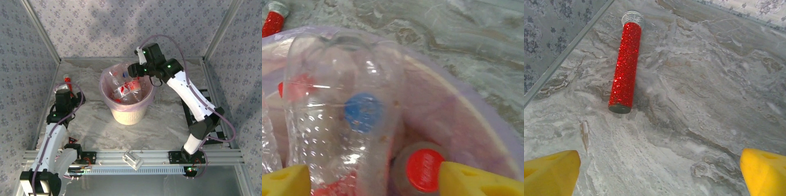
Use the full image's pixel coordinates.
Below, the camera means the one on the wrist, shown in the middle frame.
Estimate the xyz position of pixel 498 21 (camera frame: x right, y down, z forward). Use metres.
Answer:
(0.209, -0.153, 0.465)

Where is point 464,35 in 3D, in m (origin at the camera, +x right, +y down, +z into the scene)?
(0.144, -0.128, 0.467)

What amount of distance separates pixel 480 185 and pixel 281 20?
601mm

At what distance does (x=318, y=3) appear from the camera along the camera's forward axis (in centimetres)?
56.7

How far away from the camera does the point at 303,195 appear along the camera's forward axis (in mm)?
85

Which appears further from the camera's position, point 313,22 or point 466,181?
point 313,22

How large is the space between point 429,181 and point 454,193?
8.6cm

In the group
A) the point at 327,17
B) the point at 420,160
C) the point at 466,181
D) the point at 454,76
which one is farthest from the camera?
the point at 327,17

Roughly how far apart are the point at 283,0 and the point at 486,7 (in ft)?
1.706

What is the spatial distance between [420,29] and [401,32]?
0.132 ft

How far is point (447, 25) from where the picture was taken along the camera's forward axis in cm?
48.2

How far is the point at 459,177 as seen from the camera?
3.09 inches

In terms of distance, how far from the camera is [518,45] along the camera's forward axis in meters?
0.442

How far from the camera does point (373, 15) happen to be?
52.3 cm

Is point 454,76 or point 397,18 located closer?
point 454,76

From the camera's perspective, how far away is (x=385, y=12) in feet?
1.708

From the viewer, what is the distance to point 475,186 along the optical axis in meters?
0.073
